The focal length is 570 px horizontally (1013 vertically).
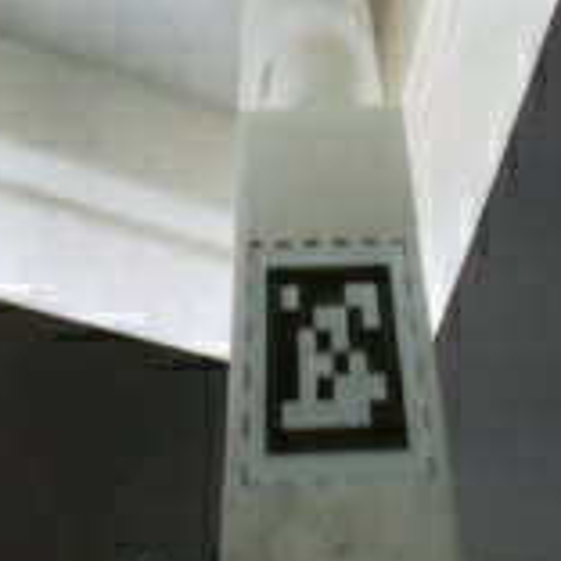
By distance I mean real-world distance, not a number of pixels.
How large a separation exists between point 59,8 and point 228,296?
5.7cm

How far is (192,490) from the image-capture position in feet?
0.74

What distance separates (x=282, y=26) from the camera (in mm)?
113

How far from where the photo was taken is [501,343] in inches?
7.83

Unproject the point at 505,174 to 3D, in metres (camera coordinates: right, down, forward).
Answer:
(0.068, -0.018, 0.171)

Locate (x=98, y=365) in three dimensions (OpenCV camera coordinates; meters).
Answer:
(-0.063, 0.016, 0.197)

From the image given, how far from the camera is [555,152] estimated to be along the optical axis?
0.553 ft

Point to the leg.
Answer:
(332, 235)

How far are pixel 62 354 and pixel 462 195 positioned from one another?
134 mm

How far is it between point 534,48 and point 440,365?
0.09m

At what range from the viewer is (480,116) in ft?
0.42

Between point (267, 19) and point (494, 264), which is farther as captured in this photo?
point (494, 264)

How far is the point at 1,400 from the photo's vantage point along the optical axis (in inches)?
7.99

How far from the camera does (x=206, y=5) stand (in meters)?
0.14

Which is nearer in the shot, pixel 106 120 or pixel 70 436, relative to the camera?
pixel 106 120

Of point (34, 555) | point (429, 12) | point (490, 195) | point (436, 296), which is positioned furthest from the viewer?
point (34, 555)

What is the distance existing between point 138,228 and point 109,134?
14mm

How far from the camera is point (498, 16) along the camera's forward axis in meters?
0.12
